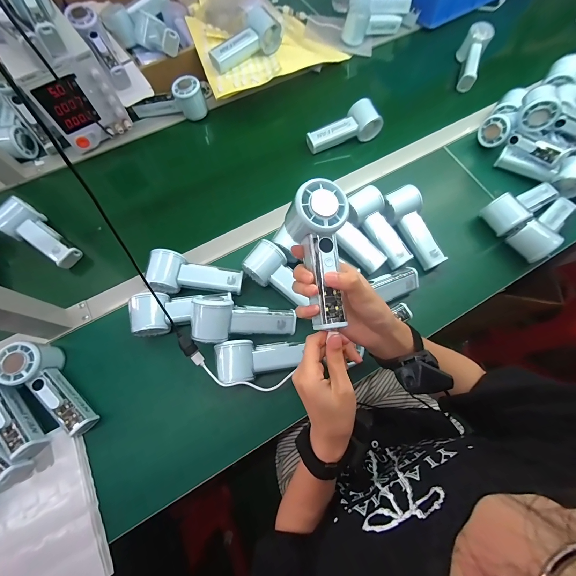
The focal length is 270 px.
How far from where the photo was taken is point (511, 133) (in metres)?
0.542

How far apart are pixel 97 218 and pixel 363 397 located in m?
0.801

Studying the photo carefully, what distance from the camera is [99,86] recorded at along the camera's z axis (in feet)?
1.624

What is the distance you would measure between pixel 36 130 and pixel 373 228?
680 millimetres

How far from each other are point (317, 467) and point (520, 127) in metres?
0.693

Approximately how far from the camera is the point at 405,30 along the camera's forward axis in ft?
2.473

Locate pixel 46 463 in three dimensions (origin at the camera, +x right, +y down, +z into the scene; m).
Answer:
(-0.333, 0.242, 0.379)

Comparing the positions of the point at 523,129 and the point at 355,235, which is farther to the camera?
the point at 523,129

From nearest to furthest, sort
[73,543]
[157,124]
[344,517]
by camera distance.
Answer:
[344,517] → [73,543] → [157,124]

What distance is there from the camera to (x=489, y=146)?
1.874 feet

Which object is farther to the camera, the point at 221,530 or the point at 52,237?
the point at 221,530

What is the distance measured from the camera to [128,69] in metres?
0.575

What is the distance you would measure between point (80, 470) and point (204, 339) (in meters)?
0.250

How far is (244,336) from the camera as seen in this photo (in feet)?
1.373

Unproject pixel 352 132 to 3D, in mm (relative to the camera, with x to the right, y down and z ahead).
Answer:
(135, -323, 571)

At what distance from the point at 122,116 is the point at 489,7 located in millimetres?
1024

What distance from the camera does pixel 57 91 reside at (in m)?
0.476

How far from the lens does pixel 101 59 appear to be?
20.82 inches

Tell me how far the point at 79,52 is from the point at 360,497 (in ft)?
2.517

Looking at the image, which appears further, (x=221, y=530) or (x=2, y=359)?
(x=221, y=530)

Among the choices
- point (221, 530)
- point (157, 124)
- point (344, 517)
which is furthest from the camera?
point (221, 530)

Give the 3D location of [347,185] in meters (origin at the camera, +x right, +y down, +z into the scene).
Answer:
(0.182, -0.315, 0.842)

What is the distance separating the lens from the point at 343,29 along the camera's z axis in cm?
69.5
